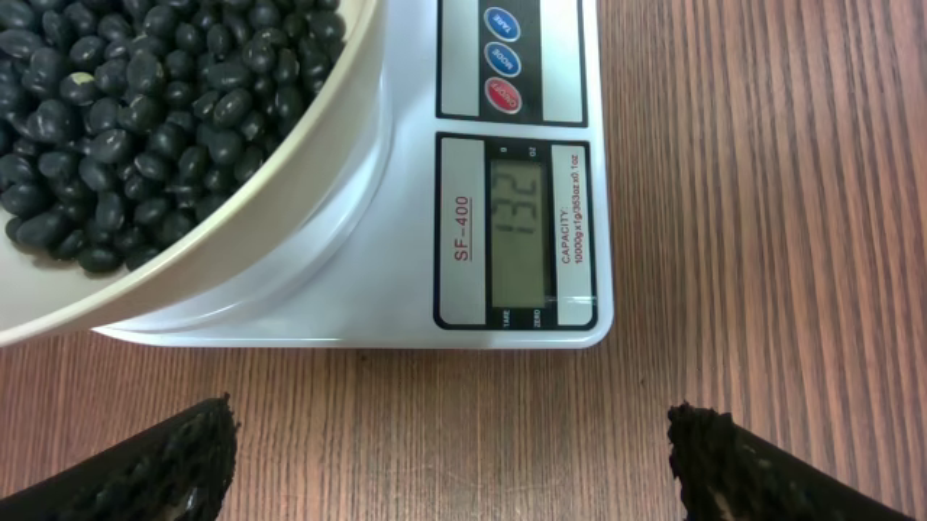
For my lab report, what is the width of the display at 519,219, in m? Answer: 0.020 m
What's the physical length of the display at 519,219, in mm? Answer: 51 mm
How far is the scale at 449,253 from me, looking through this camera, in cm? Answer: 15.6 cm
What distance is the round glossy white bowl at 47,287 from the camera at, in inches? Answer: 4.9 in
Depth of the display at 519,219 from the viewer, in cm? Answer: 16.2 cm
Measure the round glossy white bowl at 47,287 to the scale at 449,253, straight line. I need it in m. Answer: 0.113 m
